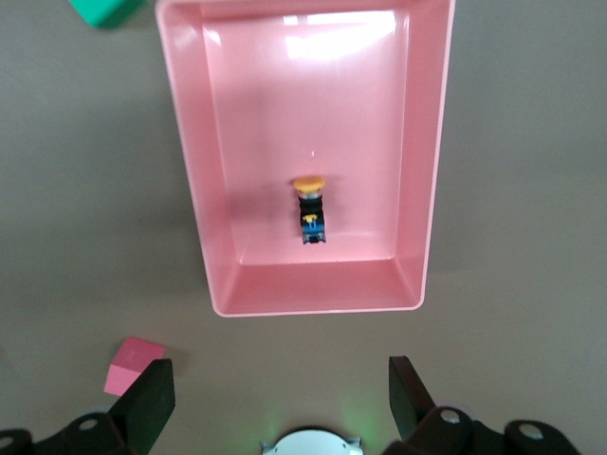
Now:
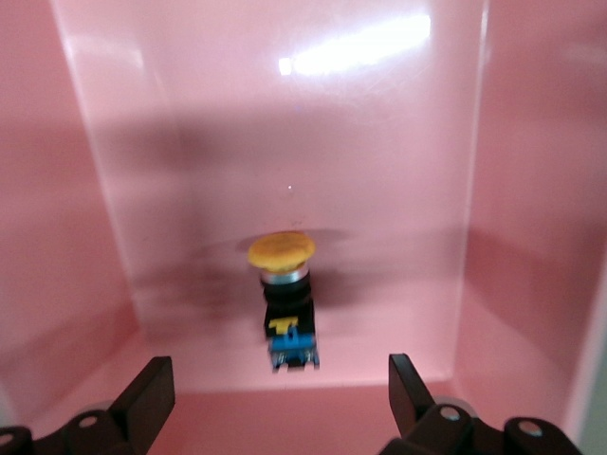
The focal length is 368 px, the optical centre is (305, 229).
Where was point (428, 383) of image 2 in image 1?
[382, 260]
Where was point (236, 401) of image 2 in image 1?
[280, 268]
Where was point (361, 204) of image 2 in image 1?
[348, 162]
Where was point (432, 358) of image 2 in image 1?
[384, 245]
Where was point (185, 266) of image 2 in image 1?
[258, 193]
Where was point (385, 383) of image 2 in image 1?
[360, 260]
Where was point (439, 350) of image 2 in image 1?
[388, 240]
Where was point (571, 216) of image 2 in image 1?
[424, 164]
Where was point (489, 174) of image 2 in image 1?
[405, 148]
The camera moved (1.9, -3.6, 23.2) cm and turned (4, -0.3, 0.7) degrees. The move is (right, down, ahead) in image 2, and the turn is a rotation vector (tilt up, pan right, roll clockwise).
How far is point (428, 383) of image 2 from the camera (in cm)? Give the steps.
In image 1: (382, 260)
Lens distortion: small
Without the rotation = (382, 260) rotated by (-4, 0.3, -0.7) degrees = (385, 285)
Disparity in y = 285 − 383 = -98 px
Pixels from centre = 285 − 229 = 56 px
Depth = (focal length × move down − pixels from centre × move ahead) ÷ disparity = (368 × (-3.6) − 56 × 23.2) ÷ (-98) = (-1324.8 − 1299.2) ÷ (-98) = -2624 ÷ (-98) = 26.8 cm
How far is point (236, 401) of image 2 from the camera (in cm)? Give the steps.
In image 1: (280, 268)
Lens distortion: small
Without the rotation = (280, 268) rotated by (-4, 0.3, -0.7) degrees = (282, 294)
Disparity in y = 294 − 401 = -107 px
Pixels from centre = 294 − 229 = 65 px
Depth = (focal length × move down − pixels from centre × move ahead) ÷ disparity = (368 × (-3.6) − 65 × 23.2) ÷ (-107) = (-1324.8 − 1508) ÷ (-107) = -2832.8 ÷ (-107) = 26.5 cm
